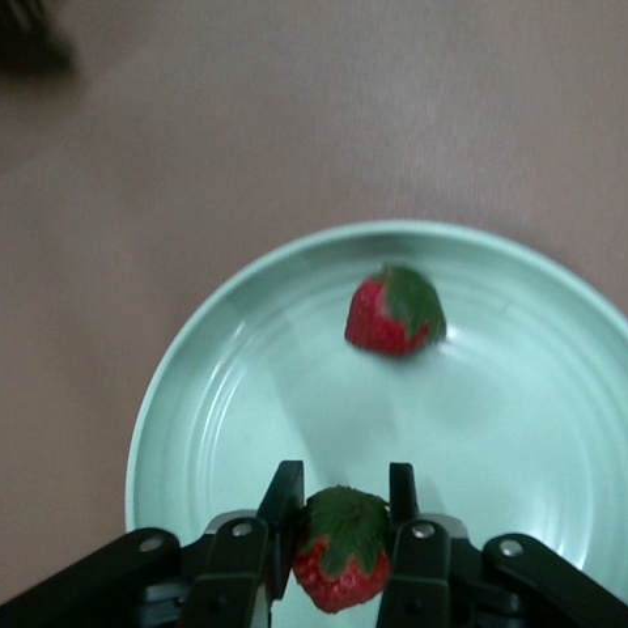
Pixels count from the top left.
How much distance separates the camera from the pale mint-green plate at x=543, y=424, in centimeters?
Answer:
18.2cm
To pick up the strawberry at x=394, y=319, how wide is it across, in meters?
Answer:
0.035m
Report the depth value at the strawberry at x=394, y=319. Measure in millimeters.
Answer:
169mm
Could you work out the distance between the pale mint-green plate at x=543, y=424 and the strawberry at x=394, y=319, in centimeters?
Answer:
6.7cm
